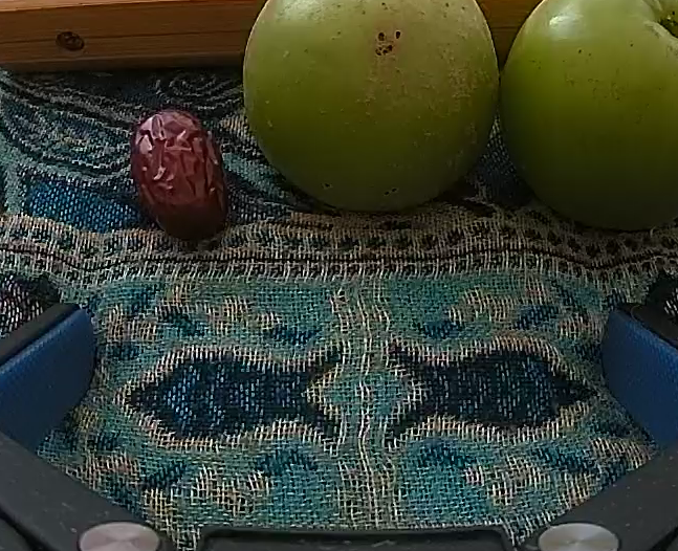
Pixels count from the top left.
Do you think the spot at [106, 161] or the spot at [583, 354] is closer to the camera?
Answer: the spot at [583, 354]
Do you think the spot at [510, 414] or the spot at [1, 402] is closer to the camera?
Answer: the spot at [1, 402]
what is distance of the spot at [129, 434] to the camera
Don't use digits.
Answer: fourteen centimetres
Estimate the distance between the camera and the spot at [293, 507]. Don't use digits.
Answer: thirteen centimetres
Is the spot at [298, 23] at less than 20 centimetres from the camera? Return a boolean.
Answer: true
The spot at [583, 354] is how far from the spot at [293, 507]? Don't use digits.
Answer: six centimetres
